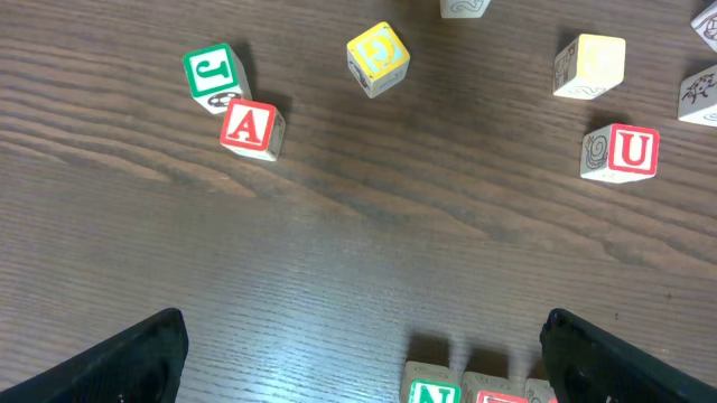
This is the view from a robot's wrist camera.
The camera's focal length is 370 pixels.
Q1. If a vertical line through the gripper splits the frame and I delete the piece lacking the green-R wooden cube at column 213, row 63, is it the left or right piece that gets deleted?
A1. right

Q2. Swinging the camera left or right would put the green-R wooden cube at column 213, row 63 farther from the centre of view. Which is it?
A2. right

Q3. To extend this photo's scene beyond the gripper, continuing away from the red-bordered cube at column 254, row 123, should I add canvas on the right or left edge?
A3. right

